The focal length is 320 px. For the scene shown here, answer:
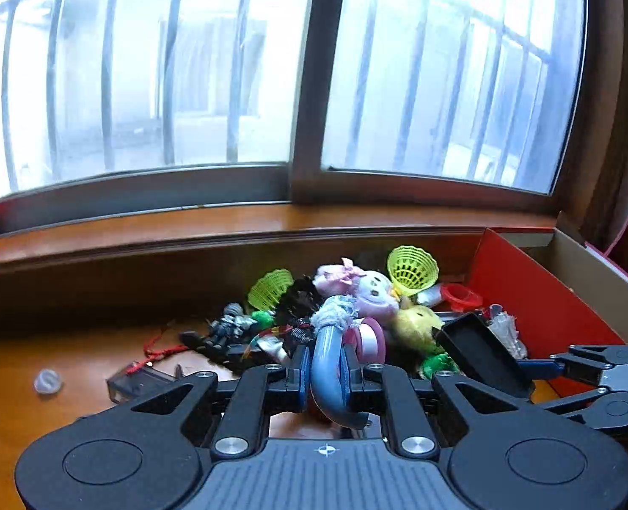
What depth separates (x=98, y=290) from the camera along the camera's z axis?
1.071 feet

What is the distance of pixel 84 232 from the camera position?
346 mm

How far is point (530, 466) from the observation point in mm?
40

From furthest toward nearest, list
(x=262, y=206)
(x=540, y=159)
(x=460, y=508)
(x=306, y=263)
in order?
(x=540, y=159), (x=262, y=206), (x=306, y=263), (x=460, y=508)

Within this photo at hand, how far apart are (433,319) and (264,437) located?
1.027ft

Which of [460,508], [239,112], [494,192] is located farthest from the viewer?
[494,192]

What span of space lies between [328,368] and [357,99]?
0.569 m

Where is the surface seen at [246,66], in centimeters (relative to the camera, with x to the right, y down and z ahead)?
(-12.0, -32.8, 47.2)

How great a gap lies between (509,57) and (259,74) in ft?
2.051

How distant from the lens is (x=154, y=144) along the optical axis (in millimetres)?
492

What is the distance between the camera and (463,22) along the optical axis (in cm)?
50.9

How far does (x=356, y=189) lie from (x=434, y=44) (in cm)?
39.6

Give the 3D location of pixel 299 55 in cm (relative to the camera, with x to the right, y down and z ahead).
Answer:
(-2.2, -27.7, 37.6)

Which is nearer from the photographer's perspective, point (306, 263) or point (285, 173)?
point (306, 263)

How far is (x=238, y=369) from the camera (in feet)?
1.017

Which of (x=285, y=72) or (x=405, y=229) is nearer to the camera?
(x=405, y=229)

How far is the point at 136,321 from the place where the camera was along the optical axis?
0.350m

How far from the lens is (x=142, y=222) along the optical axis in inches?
14.92

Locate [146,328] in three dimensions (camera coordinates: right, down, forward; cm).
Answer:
(-20.6, 8.7, 34.3)

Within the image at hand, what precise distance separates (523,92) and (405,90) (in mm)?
398

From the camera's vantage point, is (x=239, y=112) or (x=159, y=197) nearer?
(x=159, y=197)

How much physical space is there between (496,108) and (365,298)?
2.220ft

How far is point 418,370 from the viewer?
1.017 ft
